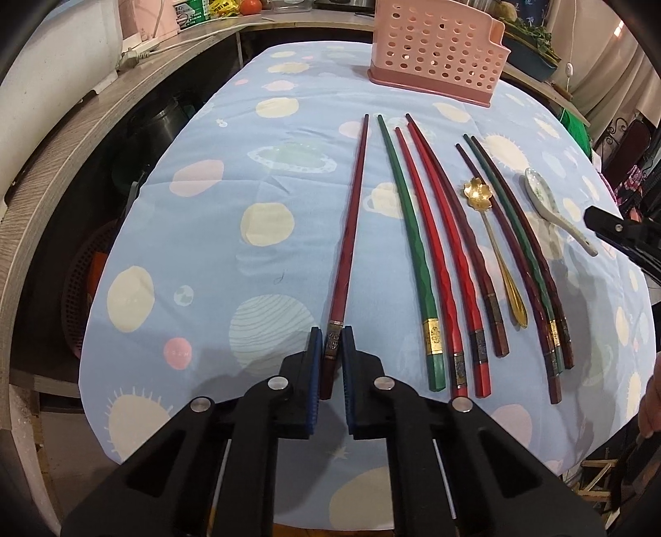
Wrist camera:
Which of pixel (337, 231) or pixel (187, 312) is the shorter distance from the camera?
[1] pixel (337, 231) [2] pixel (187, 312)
2
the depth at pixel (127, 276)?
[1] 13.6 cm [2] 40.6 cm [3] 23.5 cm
1
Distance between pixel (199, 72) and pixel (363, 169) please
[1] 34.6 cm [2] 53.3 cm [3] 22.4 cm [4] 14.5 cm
2
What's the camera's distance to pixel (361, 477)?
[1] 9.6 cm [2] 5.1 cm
1
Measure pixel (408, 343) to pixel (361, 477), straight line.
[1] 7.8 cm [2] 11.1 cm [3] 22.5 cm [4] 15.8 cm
1
